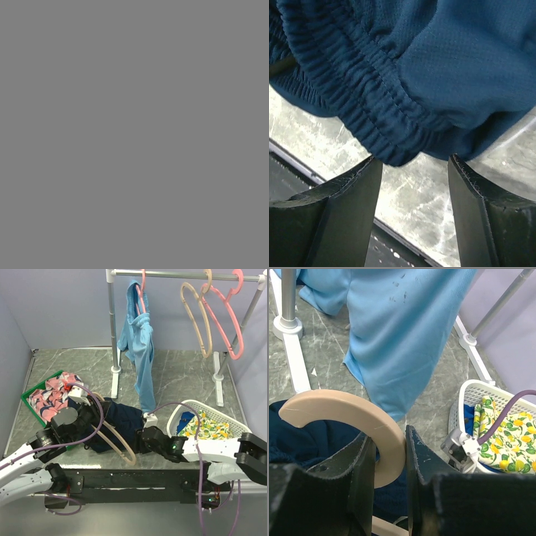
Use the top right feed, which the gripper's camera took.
1. Tell me the distance from the viewpoint to the elastic waistband at x=378, y=111. Roughly is fine. Spell it out.
Four inches.
2. If I drew a straight line from the spot at pixel x=349, y=138 to the elastic waistband at x=378, y=111, how long would it be? Roughly is fine. Spell it out.
Five inches.
3. Is the spot at pixel x=400, y=153 nearer to the point the photo was taken from than the spot at pixel x=332, y=214? True or false?
False.
4. Quick one: depth of the spot at pixel x=349, y=138? Roughly is fine. Spell it out.
Nine inches.
5. Check whether the distance from the camera to the spot at pixel x=449, y=124 exceeds 2.4 inches. True or false?
True.
6. How far away from the viewer does the spot at pixel x=363, y=163 sit? Roughly is fine. Spell it out.
Five inches.
7. Along the viewing direction, how far away is the spot at pixel x=432, y=91? Roughly is fine. Spell it out.
Four inches.
